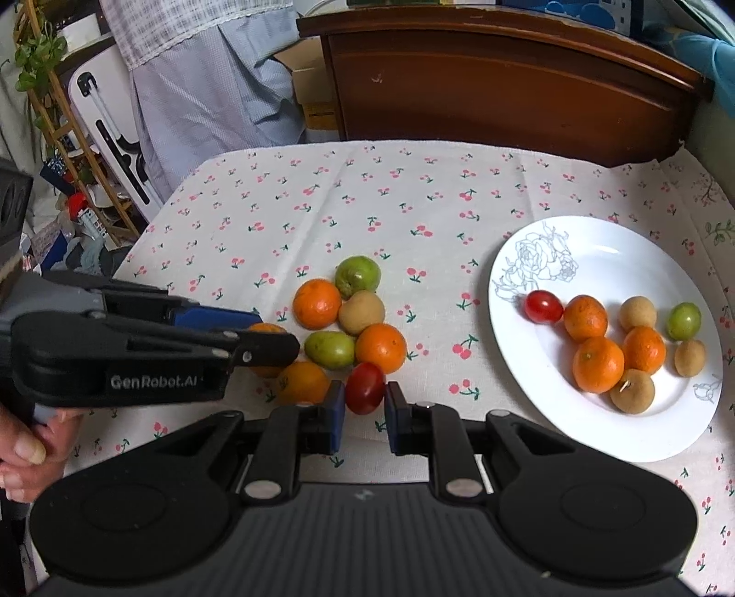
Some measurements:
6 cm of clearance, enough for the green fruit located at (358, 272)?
Yep.
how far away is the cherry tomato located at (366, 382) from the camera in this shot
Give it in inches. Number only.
5.7
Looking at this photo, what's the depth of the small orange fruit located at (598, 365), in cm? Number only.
15.5
